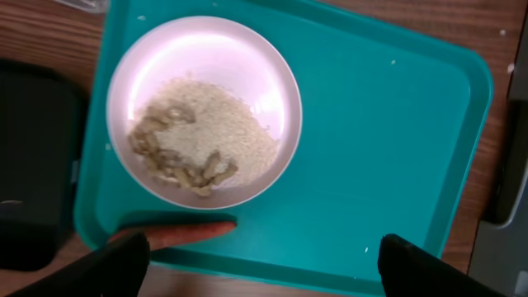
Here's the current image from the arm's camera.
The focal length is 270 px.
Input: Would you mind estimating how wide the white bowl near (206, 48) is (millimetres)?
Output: 186 millimetres
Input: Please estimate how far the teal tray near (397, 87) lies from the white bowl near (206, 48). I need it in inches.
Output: Close to 8.3 inches.
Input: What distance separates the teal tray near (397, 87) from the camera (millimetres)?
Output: I'd estimate 299 millimetres.
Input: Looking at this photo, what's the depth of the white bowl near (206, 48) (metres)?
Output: Estimated at 0.265 metres.
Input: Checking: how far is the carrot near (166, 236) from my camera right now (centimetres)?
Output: It's 26.8 centimetres away.
